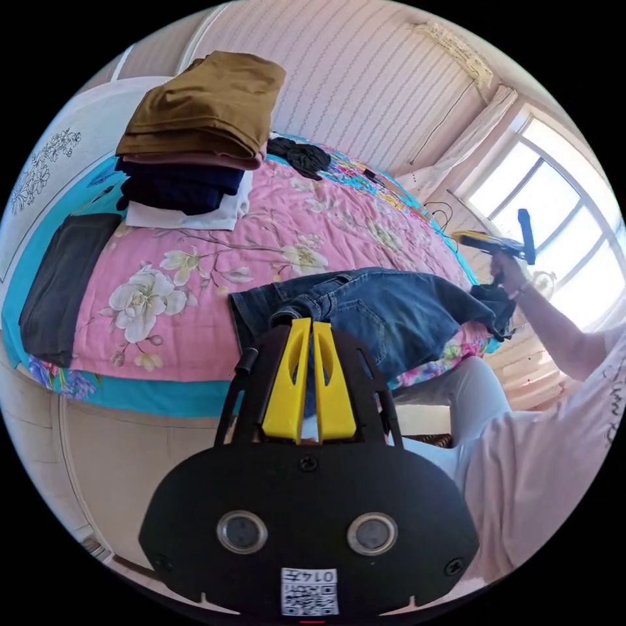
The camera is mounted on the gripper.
Q: I'd like to know the distance between the bed at pixel (216,327) and the surface at (194,229). Measure in centimeters.
A: 20.9 cm
Q: What is the distance between the camera and the surface at (454,194)? Measure in centimeters.
A: 136.6 cm
Q: Camera-to-bed at pixel (216,327) range? Measure in centimeters.
A: 23.4 cm
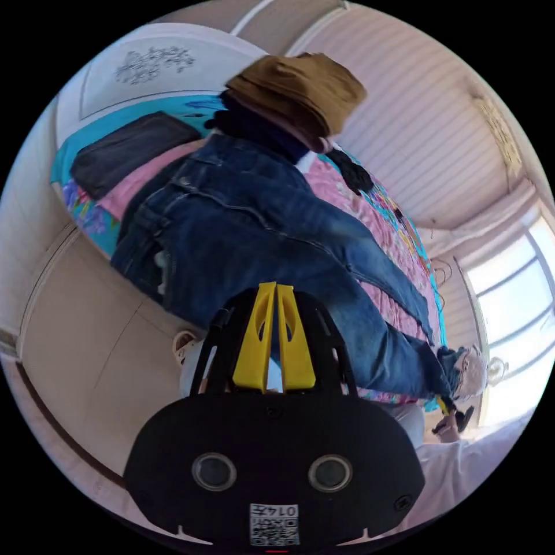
Q: I'd like to know the distance between the surface at (327,144) and the blue jeans at pixel (259,232). Measure in centimeters.
A: 25.5 cm
Q: What is the distance between the camera and the surface at (358,269)? Measure in centimeters.
A: 36.2 cm
Q: Camera-to-bed at pixel (382,232) range? Measure in centimeters.
A: 61.3 cm
